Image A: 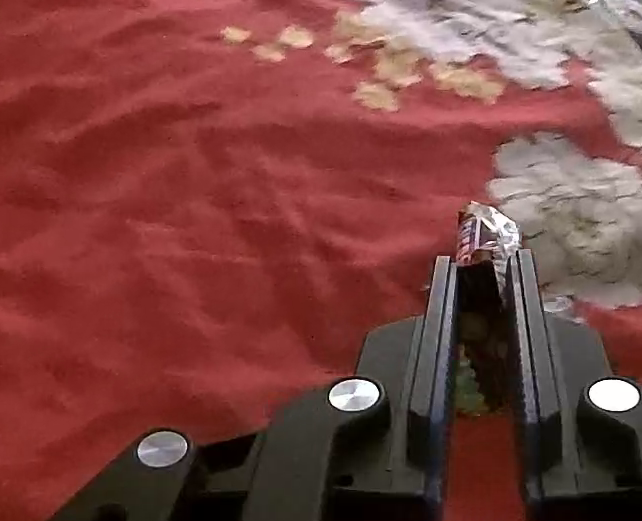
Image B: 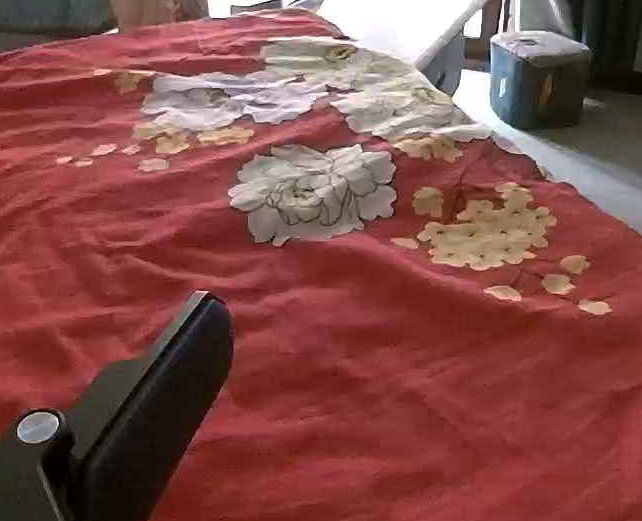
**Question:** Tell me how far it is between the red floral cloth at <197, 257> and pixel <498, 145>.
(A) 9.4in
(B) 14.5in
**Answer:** (A)

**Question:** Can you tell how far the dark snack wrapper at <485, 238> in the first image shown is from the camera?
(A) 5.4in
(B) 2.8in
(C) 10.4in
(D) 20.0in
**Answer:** (A)

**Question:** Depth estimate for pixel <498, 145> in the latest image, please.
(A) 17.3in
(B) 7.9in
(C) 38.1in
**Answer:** (A)

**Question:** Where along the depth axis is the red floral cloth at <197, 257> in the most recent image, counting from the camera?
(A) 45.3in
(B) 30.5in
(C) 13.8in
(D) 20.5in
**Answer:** (C)

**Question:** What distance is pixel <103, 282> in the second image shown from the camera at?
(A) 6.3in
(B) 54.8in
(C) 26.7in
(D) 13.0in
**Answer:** (D)

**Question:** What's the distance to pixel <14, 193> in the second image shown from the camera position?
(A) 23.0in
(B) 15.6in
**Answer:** (B)

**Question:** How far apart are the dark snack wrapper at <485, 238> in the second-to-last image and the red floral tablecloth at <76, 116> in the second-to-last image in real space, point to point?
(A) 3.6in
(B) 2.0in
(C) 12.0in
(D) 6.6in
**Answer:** (D)

